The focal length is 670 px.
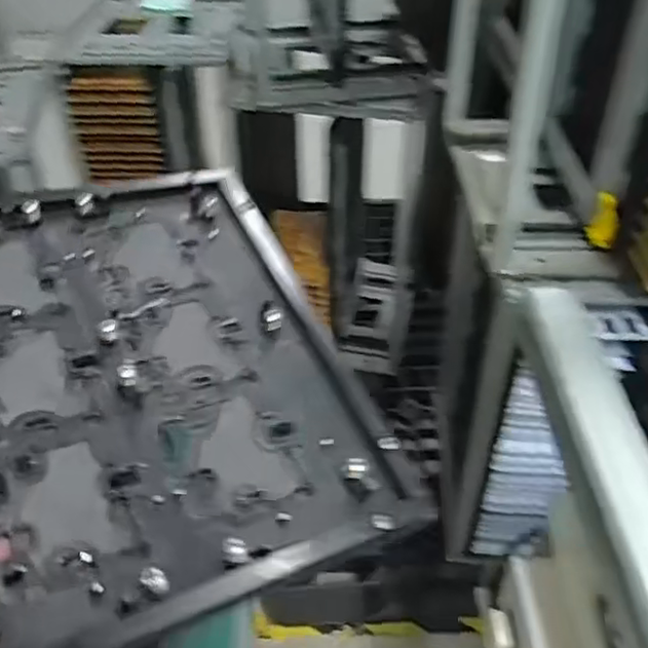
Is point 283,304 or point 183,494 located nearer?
point 183,494

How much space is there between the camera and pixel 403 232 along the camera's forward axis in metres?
1.11

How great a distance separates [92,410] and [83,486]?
1.62 inches

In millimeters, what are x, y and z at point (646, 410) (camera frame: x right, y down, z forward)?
(613, 164, 1272)

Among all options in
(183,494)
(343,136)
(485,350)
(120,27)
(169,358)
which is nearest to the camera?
(183,494)

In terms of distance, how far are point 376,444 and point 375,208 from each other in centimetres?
104.2

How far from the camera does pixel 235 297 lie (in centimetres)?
39.5

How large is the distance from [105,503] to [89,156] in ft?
3.14

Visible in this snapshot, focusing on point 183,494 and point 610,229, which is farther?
point 610,229

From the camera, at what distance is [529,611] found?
56.6 centimetres

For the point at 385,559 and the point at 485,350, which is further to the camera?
the point at 385,559

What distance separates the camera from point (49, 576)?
0.28m

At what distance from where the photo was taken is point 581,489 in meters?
0.50

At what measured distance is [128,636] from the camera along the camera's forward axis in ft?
0.88

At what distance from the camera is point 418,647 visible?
1.04 metres

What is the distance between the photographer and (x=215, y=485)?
12.56 inches

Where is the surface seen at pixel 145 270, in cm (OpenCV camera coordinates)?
(-10.6, -3.2, 39.5)

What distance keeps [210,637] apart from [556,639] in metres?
0.29

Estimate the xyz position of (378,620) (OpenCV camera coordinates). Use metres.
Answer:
(0.087, 0.475, 1.068)

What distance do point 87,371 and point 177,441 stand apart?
0.06m

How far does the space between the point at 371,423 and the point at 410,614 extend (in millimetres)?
820

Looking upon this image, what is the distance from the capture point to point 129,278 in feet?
1.27

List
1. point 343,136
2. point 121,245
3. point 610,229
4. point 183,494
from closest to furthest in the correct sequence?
point 183,494, point 121,245, point 610,229, point 343,136
